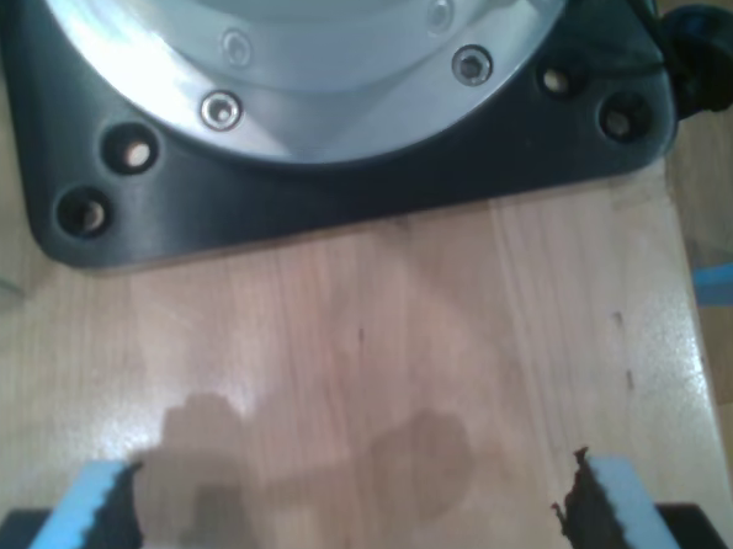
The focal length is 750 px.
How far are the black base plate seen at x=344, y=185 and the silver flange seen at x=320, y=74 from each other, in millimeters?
40mm

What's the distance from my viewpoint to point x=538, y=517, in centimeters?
17.3cm

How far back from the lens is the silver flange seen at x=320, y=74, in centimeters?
12.0cm

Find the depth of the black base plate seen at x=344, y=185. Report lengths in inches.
6.2in

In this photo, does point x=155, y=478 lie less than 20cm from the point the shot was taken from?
yes

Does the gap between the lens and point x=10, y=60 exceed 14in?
no

